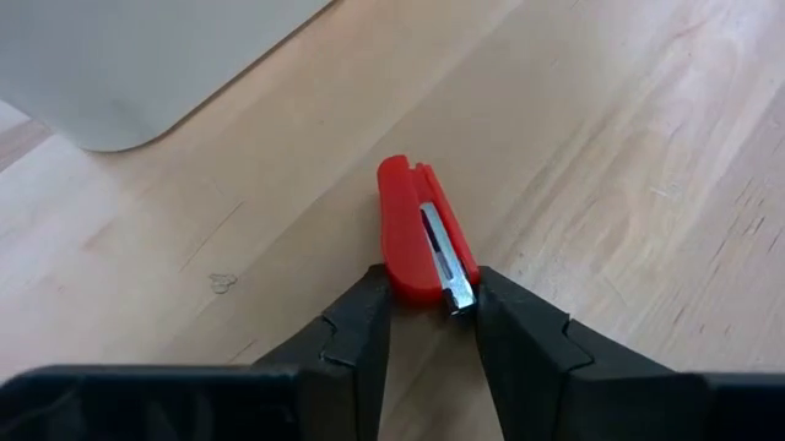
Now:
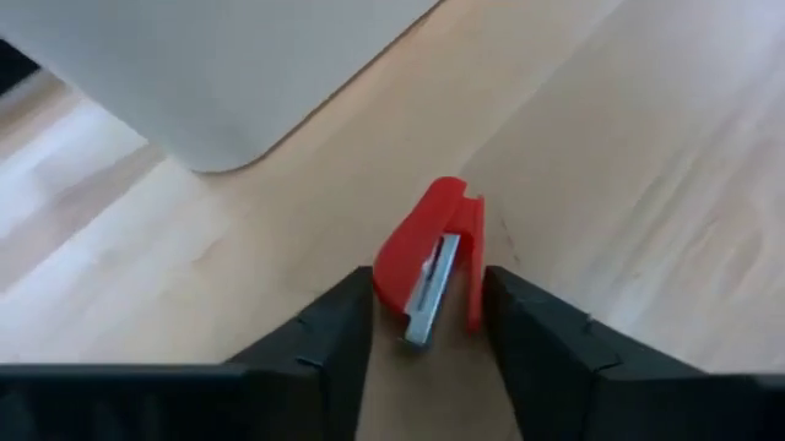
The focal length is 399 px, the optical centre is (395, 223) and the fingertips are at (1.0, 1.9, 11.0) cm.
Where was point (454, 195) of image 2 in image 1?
[405, 170]
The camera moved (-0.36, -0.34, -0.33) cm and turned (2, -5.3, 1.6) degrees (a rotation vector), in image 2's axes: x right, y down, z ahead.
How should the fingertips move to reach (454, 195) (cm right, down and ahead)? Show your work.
Match in image 1: (405, 170)
Lens distortion: small
Corrected for the turn = (405, 170) rotated by (-2, 5.3, -1.6) degrees = (441, 183)
Parallax in x = 441 - 454 = -13 px
Pixels from centre = 441 - 395 = 46 px
Depth = (focal length · move right - pixels from centre · move ahead) / parallax = (399 · (-0.36) - 46 · (-0.33)) / (-13) = (-143.64 - (-15.18)) / (-13) = -128.46 / (-13) = 9.9 cm
Right of the camera = (x - centre x) · depth / focal length = (454 - 395) · 9.9 / 399 = 1.5 cm
Down from the camera = (y - centre y) · depth / focal length = (195 - 223) · 9.9 / 399 = -0.7 cm
From the fingertips = (right, down, depth) - fingertips = (1.5, -0.7, 9.9) - (1.0, 1.9, 11.0) = (0.5, -2.6, -1.1) cm
Between the fingers? no
